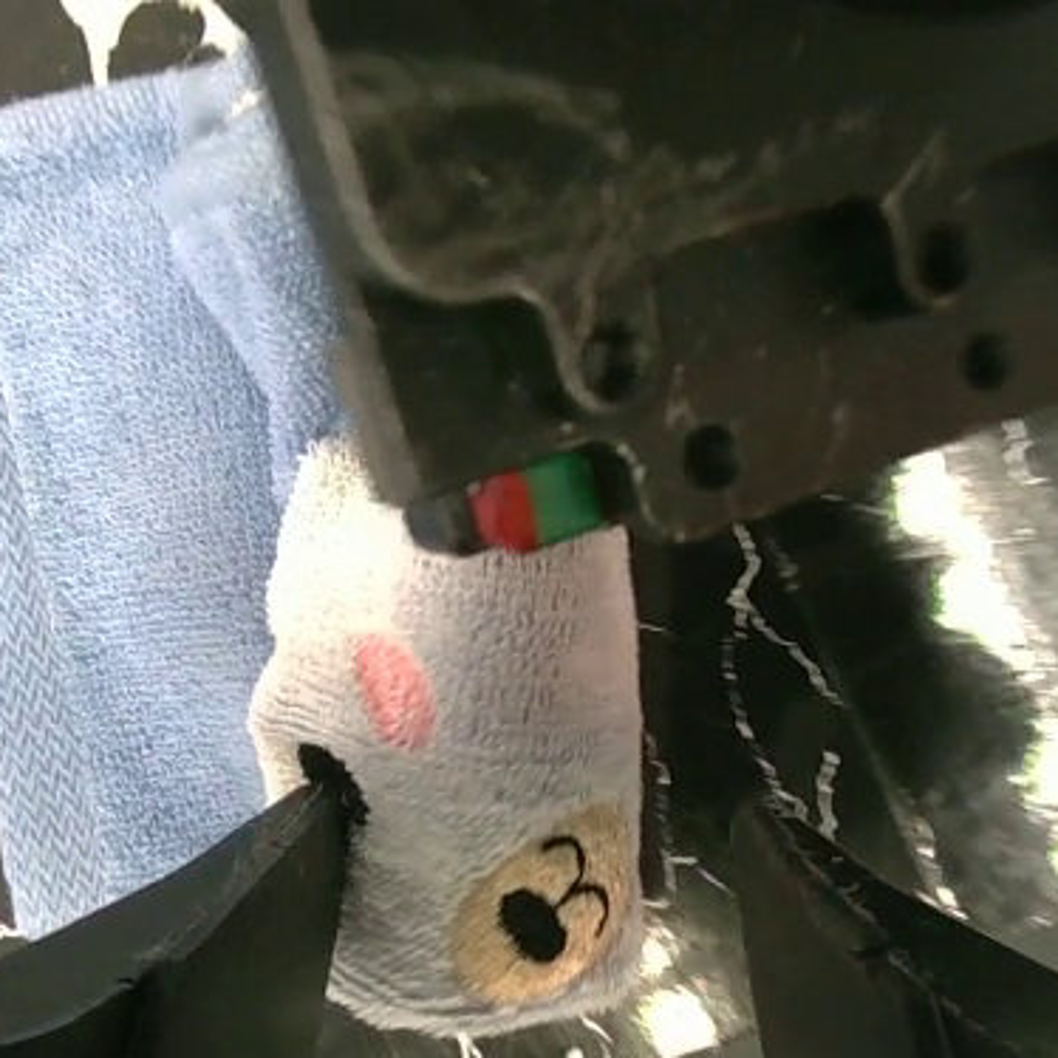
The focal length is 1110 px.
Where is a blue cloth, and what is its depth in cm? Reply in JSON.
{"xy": [117, 312], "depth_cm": 16.0}
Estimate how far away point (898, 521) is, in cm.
16.0
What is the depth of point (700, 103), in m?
0.049
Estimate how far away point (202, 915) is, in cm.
9.9
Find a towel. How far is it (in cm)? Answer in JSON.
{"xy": [199, 620], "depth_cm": 16.7}
